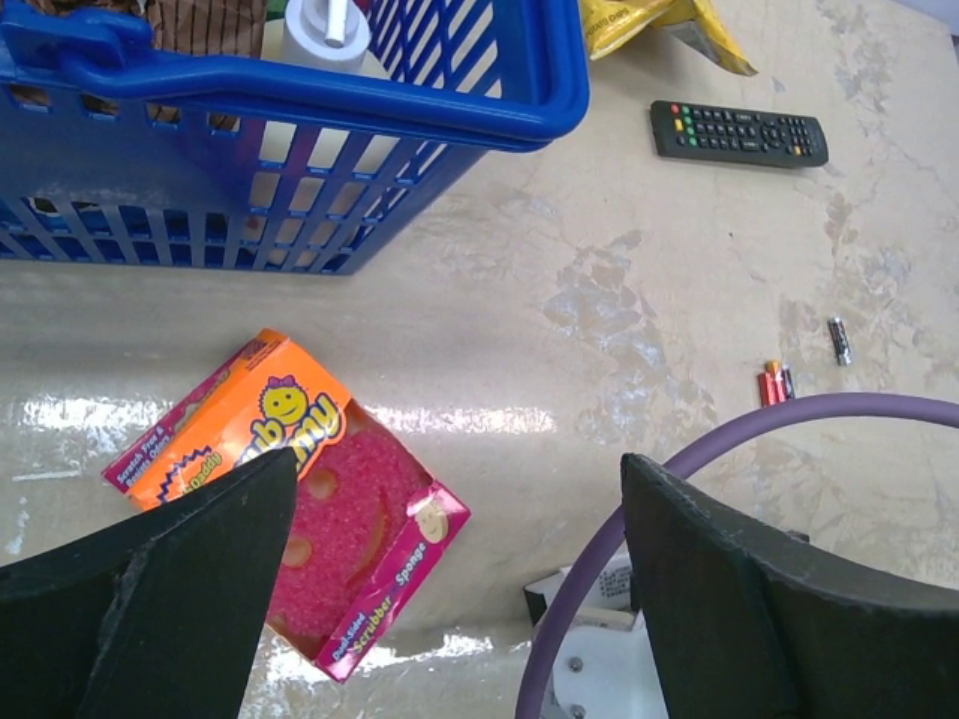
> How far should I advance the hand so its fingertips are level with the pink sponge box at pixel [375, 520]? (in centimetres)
5.6 cm
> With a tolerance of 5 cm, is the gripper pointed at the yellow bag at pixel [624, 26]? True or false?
False
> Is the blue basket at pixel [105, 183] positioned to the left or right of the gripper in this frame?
Left
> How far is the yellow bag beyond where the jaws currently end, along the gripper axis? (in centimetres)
36.1 cm
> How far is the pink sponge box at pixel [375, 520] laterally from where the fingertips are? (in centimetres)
4.8 cm left
